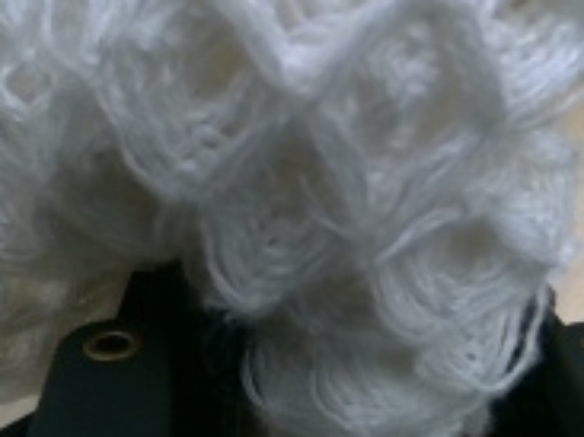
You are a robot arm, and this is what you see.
Relative to the camera, the surface at <282, 330> sits at a depth of 7.1 centimeters.
The surface at <87, 406> lies at a distance from the surface at <116, 346> of about 1.2 centimeters.
In this image, the depth of the surface at <116, 346> is roughly 7.6 centimeters.
